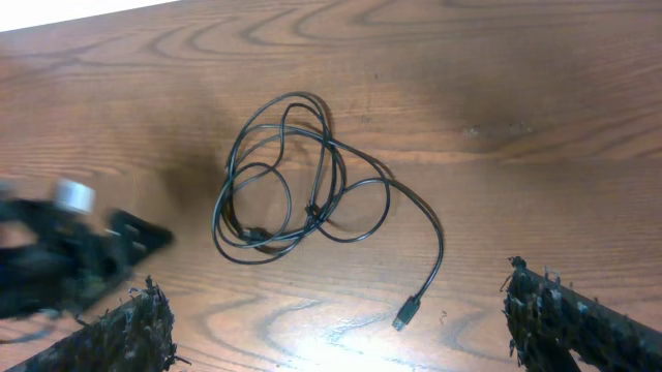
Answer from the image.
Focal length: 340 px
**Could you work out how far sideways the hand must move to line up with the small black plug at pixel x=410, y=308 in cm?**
9.7 centimeters to the right

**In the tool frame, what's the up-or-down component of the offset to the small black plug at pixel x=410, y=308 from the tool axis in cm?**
23.0 centimeters down

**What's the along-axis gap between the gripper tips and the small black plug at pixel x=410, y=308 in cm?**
23.2 centimeters

